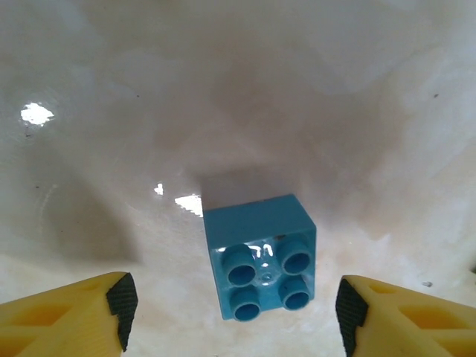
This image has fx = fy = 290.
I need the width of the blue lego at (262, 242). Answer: approximately 0.032 m
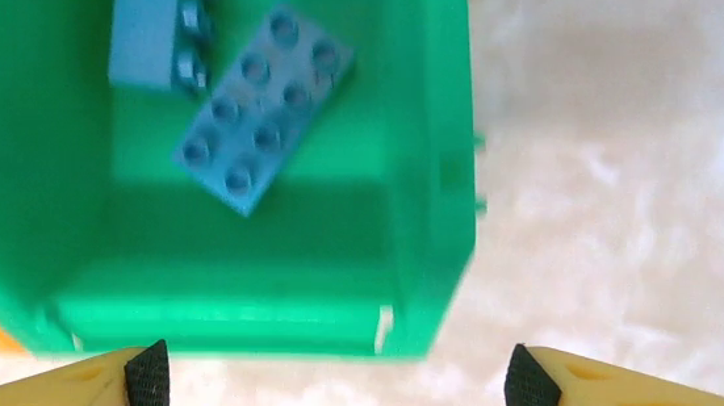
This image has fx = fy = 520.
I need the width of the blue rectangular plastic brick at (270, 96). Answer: approximately 0.031 m
